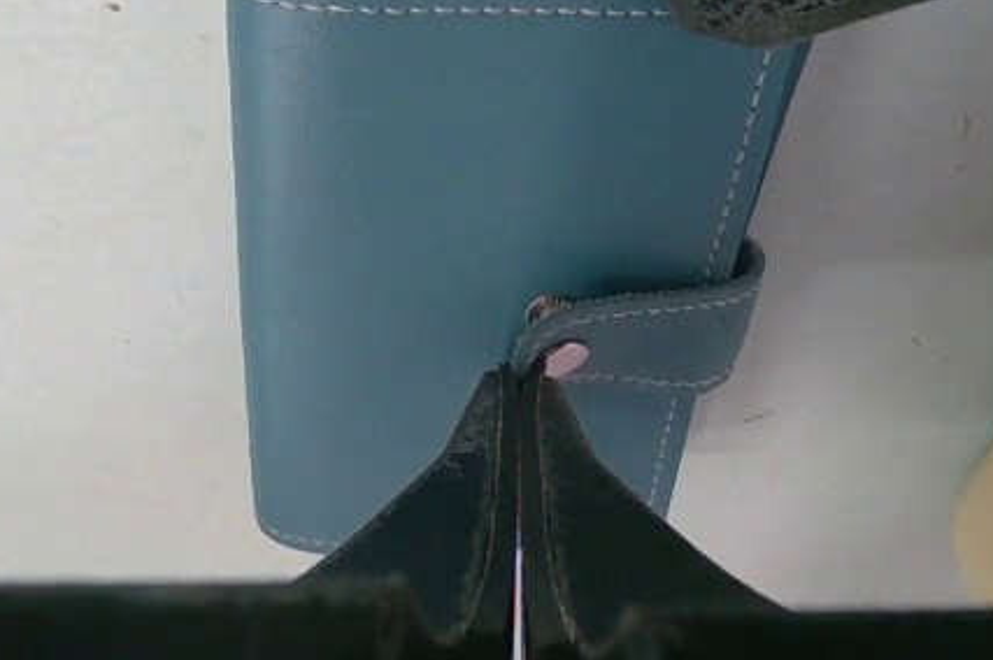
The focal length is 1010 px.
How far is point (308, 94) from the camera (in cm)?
12.6
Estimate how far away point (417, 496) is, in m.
0.095
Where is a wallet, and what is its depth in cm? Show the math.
Pixel: (503, 142)
Edges: (238, 242), (749, 242)
Apparent span = 749 - 238 = 511 px
Actual span: about 7.4 cm
Distance from the camera = focal length * actual span / apparent span = 1010 * 7.4 / 511 = 14.6 cm
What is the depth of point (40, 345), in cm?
16.8
